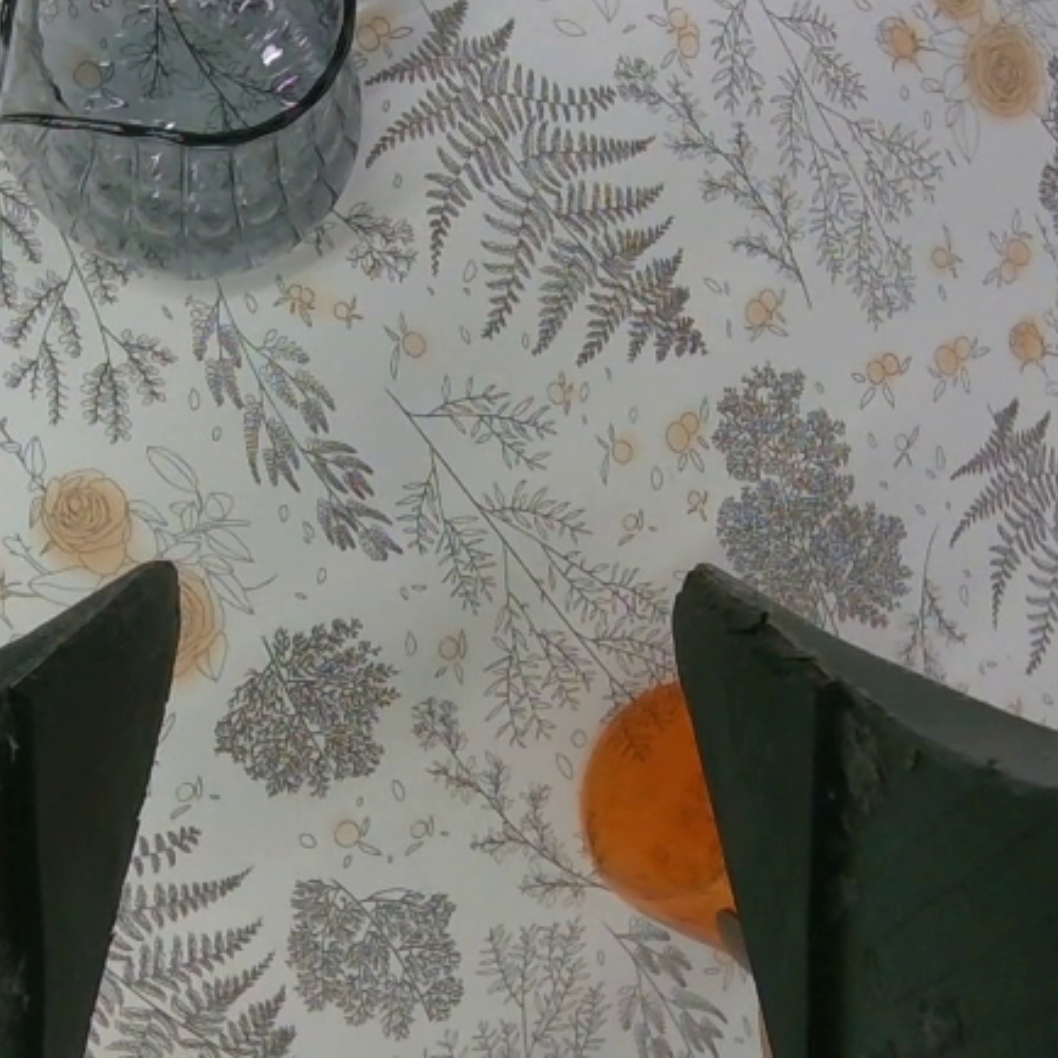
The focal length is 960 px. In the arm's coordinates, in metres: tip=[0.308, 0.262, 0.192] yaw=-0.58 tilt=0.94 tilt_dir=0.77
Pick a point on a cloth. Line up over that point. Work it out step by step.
Cloth: pixel (427, 620)
Spot straight below the gripper: (269, 542)
Gap right in the image ≈ 0.055 m
Gap up in the image ≈ -0.029 m
Image right, in the arm's axes = (cos(yaw), sin(yaw)) = (cos(-0.58), sin(-0.58)) = (0.836, -0.548)
Image up, in the arm's axes = (-sin(yaw), cos(yaw)) = (0.548, 0.836)
Move = gap right × image right + gap up × image up = 0.055 × (0.836, -0.548) + (-0.029) × (0.548, 0.836) = (0.030, -0.054) m
New position = tip + move = (0.308, 0.262) + (0.030, -0.054) = (0.338, 0.208) m
Distance to move = √(0.030² + (-0.054)²) = 0.062 m
Lined up before moving (within 0.02 m)? 0.062 ≥ 0.02, so no
